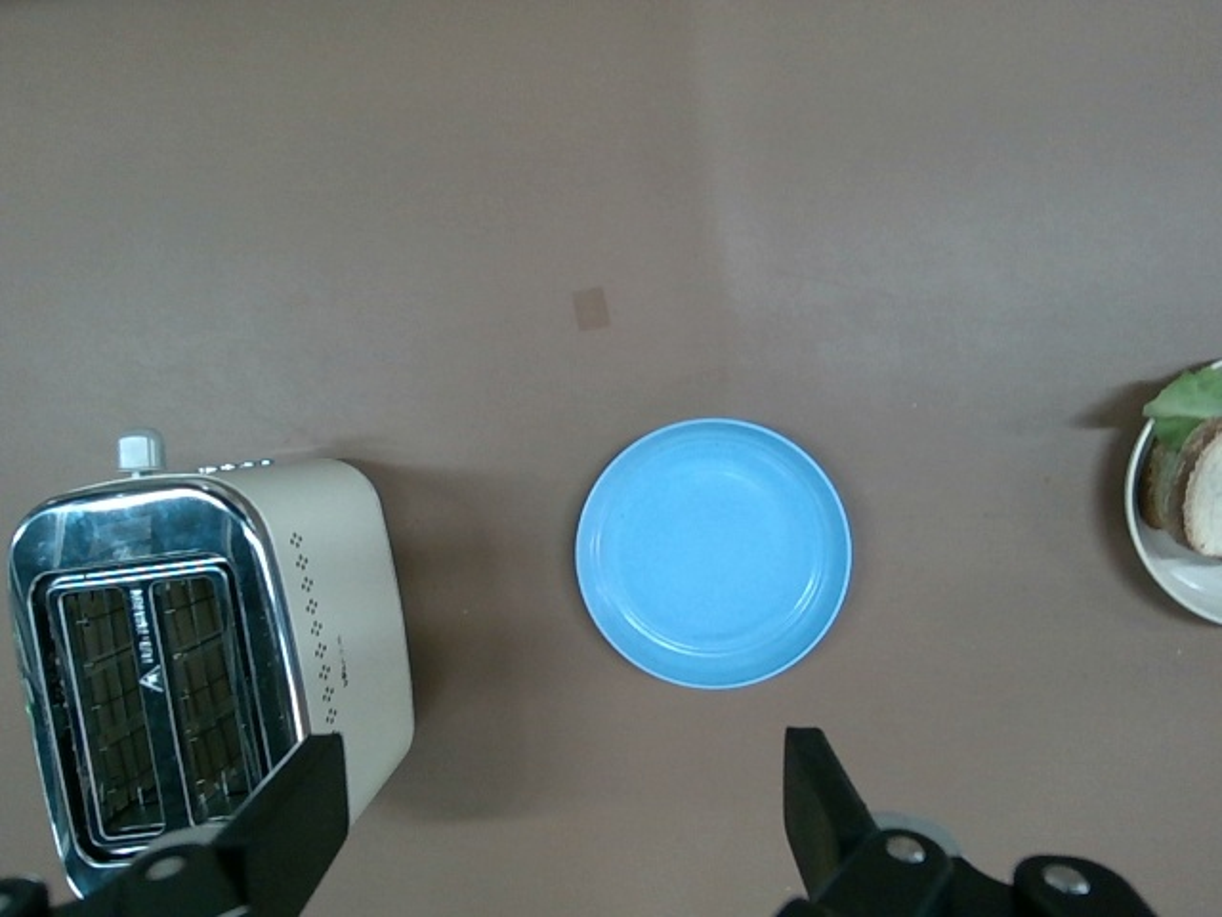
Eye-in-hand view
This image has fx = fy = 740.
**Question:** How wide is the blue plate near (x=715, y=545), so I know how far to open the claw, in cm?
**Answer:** 19.8 centimetres

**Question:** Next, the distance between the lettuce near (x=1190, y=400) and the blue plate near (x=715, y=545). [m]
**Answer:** 0.331 metres

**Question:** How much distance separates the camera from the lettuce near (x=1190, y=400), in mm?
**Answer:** 487 millimetres

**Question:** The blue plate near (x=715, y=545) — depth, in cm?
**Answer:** 55.2 centimetres

